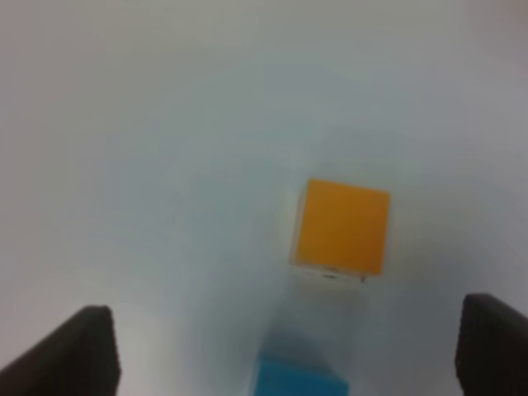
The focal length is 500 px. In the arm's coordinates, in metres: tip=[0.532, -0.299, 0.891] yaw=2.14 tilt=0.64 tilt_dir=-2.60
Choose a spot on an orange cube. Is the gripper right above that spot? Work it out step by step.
Orange cube: pixel (343, 227)
Going straight down, the gripper lands at: (265, 327)
Offset right in the picture: about 0.036 m
Offset up in the picture: about 0.045 m
Picture right, in the arm's axes = (cos(yaw), sin(yaw)) = (cos(2.14), sin(2.14)) = (-0.539, 0.842)
Picture up, in the arm's axes = (-sin(yaw), cos(yaw)) = (-0.842, -0.539)
Move = offset right * picture right + offset up * picture up = 0.036 * (-0.539, 0.842) + 0.045 * (-0.842, -0.539) = (-0.057, 0.006) m
Goal = tip + move = (0.532, -0.299) + (-0.057, 0.006) = (0.475, -0.293) m
Length of the move = sqrt((-0.057)^2 + 0.006^2) = 0.057 m
Lined up (within 0.02 m)? 0.057 >= 0.02, so no
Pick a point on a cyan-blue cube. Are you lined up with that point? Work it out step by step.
Cyan-blue cube: pixel (298, 381)
Going straight down, the gripper lands at: (265, 327)
Offset right in the picture: about 0.012 m
Offset up in the picture: about -0.023 m
Picture right, in the arm's axes = (cos(yaw), sin(yaw)) = (cos(2.14), sin(2.14)) = (-0.539, 0.842)
Picture up, in the arm's axes = (-sin(yaw), cos(yaw)) = (-0.842, -0.539)
Move = offset right * picture right + offset up * picture up = 0.012 * (-0.539, 0.842) + (-0.023) * (-0.842, -0.539) = (0.013, 0.023) m
Goal = tip + move = (0.532, -0.299) + (0.013, 0.023) = (0.545, -0.276) m
Length of the move = sqrt(0.013^2 + 0.023^2) = 0.026 m
Lined up (within 0.02 m)? 0.026 >= 0.02, so no
